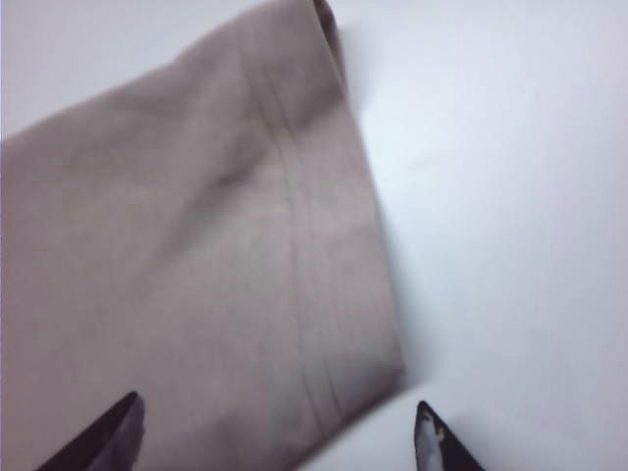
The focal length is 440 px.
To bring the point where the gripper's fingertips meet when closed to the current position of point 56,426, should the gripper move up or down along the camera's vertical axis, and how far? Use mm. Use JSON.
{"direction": "down", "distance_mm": 31}

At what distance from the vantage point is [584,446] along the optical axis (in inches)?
3.92

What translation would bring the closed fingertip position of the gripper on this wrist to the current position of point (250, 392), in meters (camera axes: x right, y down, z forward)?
(-0.011, 0.010, 0.036)

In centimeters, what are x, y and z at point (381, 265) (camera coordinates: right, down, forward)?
(1.7, 0.9, 12.3)

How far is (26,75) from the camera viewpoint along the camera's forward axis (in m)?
0.197

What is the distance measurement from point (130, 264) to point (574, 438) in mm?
140

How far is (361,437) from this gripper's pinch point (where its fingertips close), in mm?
34

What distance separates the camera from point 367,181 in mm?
128

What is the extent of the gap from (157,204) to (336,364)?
84 millimetres

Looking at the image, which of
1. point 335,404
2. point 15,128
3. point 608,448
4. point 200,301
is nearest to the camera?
point 608,448

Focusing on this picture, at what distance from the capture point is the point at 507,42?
0.394 ft

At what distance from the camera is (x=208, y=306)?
0.142 m

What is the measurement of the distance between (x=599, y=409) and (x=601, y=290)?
0.026 m

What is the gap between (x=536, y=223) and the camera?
0.362ft

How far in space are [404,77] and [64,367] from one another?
0.501 ft

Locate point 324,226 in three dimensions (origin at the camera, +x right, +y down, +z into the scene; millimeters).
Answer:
(1, -2, 131)

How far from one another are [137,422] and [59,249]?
106mm

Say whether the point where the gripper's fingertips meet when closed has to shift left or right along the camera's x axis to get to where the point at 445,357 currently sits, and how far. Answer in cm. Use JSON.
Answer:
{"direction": "right", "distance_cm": 4.1}

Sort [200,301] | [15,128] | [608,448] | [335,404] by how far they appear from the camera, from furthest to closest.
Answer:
[15,128] → [200,301] → [335,404] → [608,448]

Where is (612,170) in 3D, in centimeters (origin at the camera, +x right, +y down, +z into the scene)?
(6.9, -1.5, 10.6)

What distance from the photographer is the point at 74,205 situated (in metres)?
0.172

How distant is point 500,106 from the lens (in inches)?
4.65

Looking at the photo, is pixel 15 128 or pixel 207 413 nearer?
pixel 207 413

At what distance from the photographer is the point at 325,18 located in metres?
0.141

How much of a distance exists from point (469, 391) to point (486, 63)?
0.282 ft

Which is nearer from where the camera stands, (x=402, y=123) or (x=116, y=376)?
(x=402, y=123)
